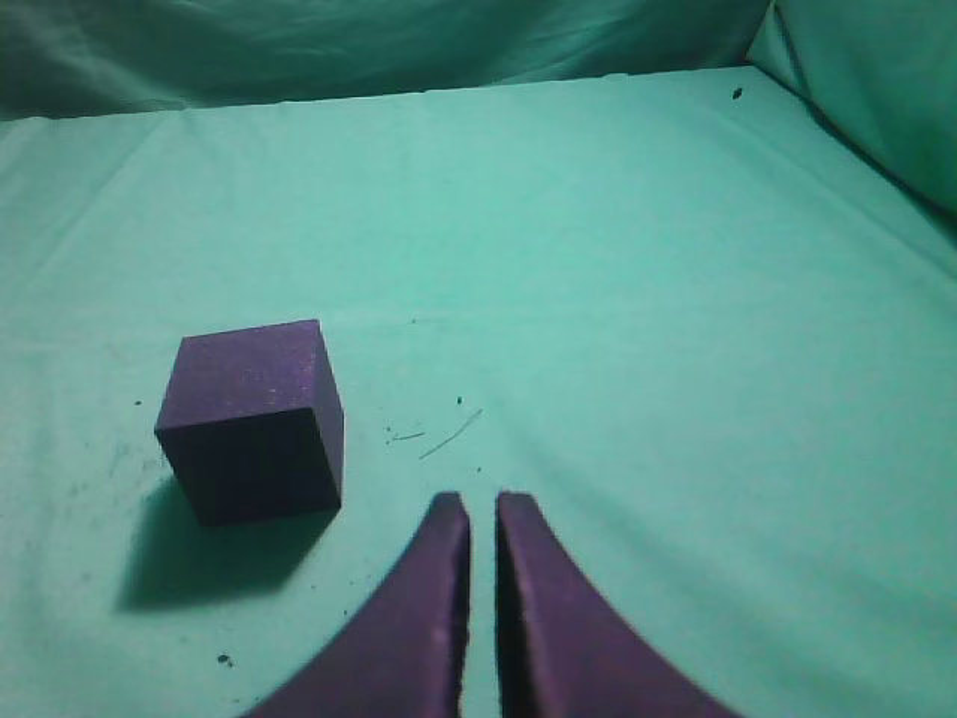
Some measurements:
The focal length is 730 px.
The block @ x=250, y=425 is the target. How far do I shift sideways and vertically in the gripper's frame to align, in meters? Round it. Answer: You'd move 0.08 m to the left and 0.07 m down.
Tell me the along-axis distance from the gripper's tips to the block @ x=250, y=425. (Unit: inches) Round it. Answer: Looks like 5 in.
